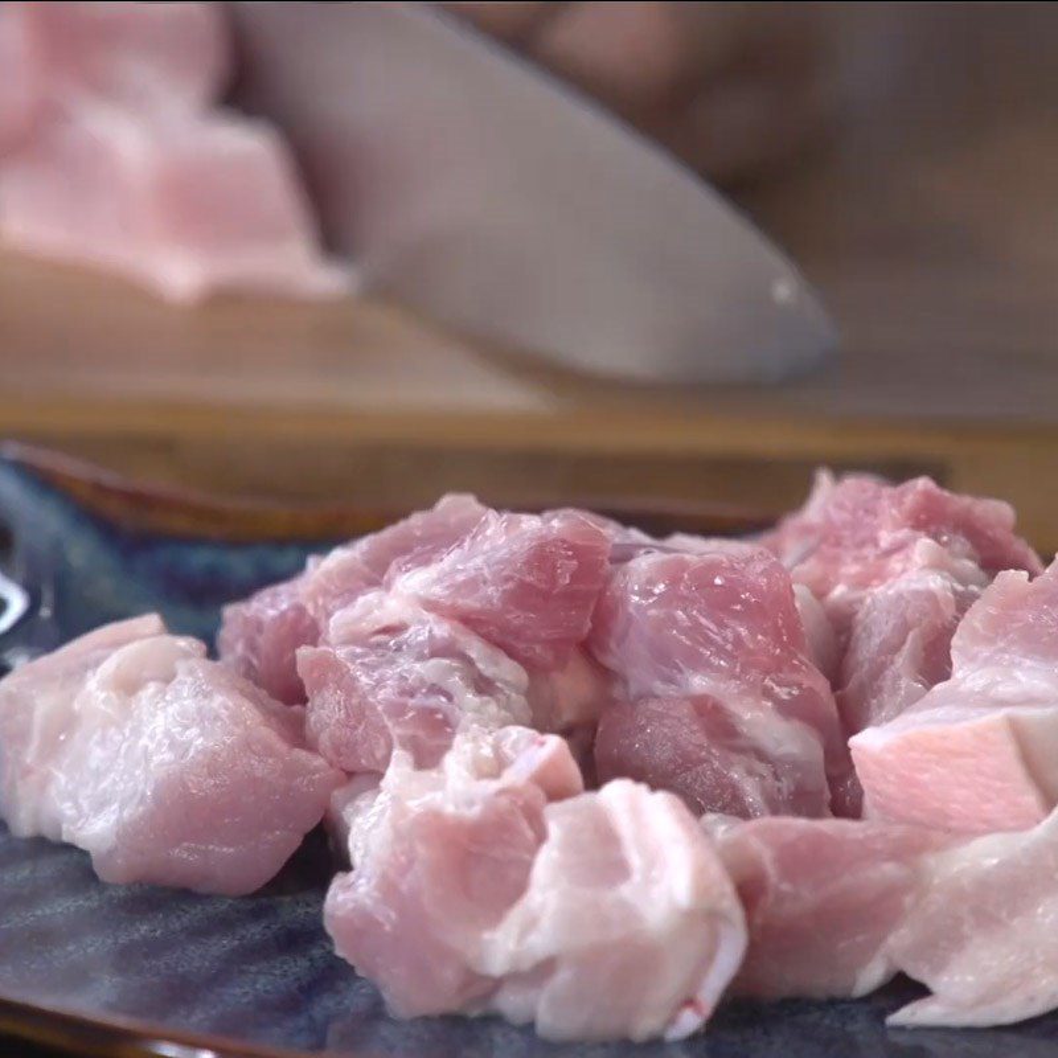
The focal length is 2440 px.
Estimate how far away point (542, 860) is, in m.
0.30
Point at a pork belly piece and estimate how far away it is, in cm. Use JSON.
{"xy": [534, 895], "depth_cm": 30.3}
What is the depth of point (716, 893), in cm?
29.8
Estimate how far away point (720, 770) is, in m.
0.33
